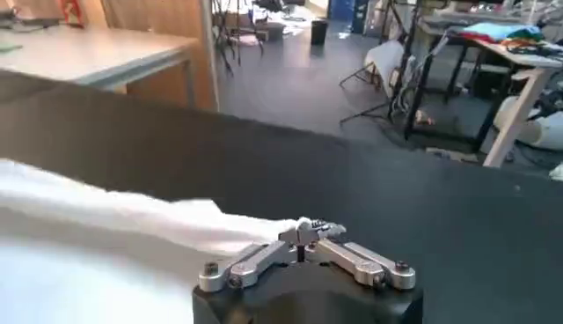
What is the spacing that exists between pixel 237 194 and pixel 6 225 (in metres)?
0.247

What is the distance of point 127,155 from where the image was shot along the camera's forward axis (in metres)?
0.428

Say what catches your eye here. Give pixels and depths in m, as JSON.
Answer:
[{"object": "shirt", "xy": [88, 242], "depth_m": 0.289}]

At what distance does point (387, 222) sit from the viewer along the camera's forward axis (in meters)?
0.333

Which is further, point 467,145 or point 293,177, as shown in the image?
point 467,145

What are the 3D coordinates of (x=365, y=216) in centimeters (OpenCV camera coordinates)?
(9.7, 5.9, 34.0)

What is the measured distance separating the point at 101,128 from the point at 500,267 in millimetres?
599

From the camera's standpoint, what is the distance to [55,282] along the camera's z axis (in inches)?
9.80

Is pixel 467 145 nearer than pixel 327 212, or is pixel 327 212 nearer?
pixel 327 212

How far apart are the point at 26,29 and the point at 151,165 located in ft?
3.825

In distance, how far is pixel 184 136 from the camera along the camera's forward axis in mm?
480

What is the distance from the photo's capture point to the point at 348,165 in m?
0.424

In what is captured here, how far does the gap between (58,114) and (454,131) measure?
262.0cm

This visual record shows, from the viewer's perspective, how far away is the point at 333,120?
2.441 metres

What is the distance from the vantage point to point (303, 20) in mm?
5924

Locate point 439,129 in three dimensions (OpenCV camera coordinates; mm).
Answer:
(1309, -302, 2390)

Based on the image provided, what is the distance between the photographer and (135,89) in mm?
1395

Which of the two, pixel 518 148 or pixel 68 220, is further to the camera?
pixel 518 148
